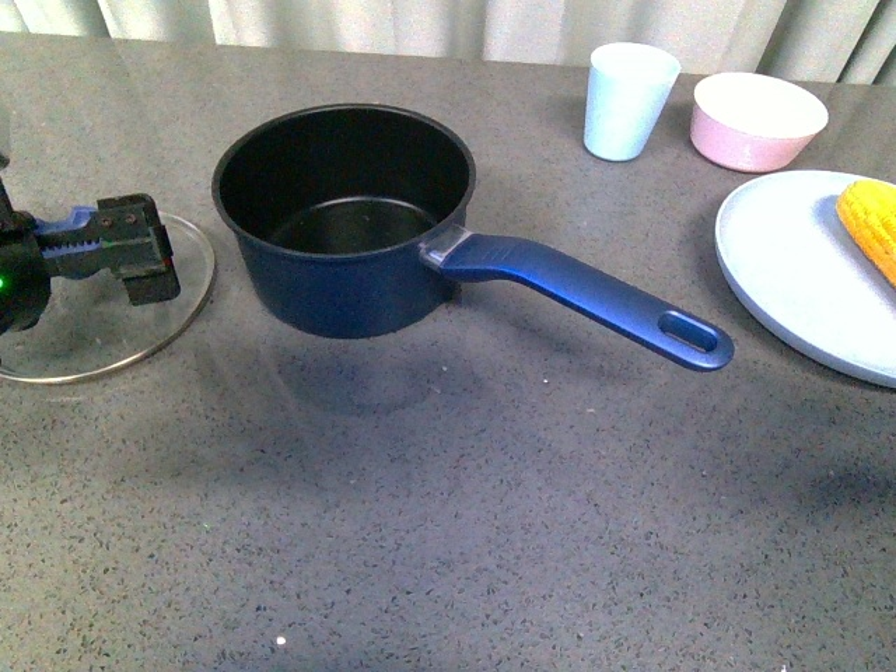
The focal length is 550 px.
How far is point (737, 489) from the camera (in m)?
0.322
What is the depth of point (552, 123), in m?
0.576
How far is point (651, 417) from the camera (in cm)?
35.4
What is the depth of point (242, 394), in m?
0.356
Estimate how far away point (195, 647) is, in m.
0.264
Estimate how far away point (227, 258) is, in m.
0.426
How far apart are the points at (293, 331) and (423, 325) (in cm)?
9.2
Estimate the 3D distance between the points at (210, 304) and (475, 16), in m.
0.510
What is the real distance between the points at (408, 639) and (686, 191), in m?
0.441
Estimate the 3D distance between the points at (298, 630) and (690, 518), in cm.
22.0
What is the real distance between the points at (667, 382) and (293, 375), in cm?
25.3
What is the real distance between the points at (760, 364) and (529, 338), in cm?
16.2
